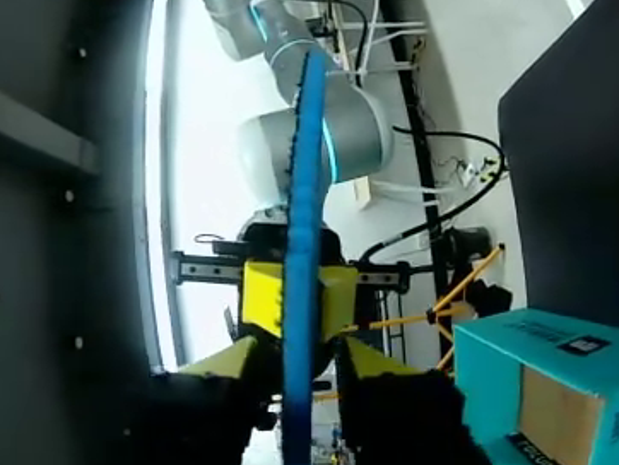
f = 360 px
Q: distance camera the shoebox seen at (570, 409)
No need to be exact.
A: 42 cm
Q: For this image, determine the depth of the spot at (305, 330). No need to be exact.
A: 9 cm
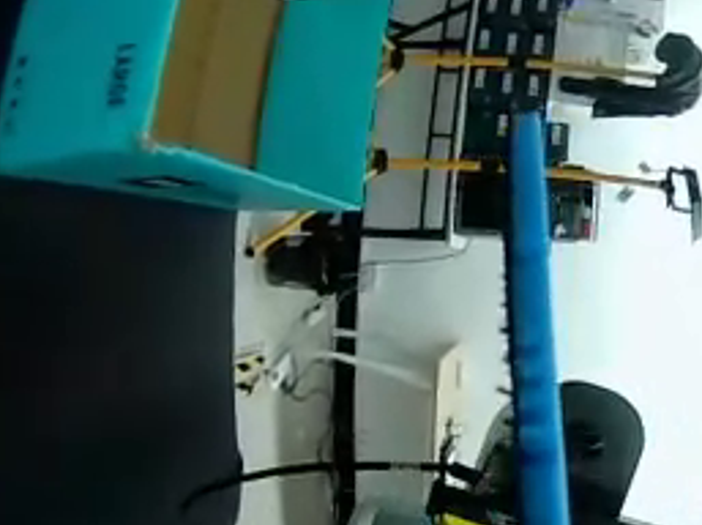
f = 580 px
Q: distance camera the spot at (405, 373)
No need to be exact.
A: 292 cm
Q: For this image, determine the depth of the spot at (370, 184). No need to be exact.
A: 324 cm
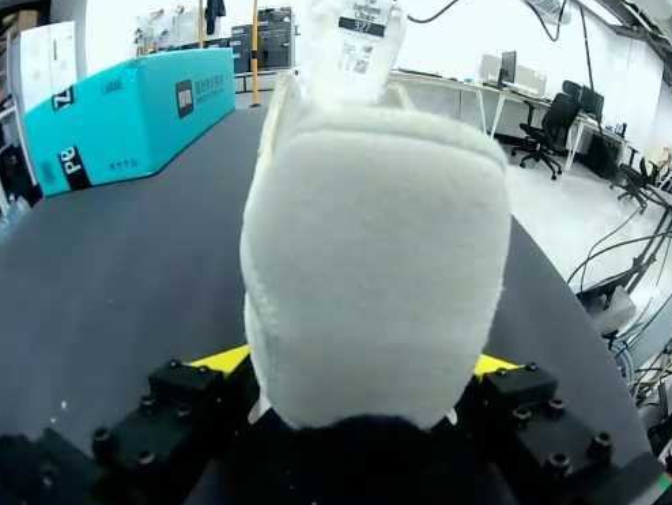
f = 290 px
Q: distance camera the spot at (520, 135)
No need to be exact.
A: 282 cm
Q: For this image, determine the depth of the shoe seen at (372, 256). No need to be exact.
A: 5 cm
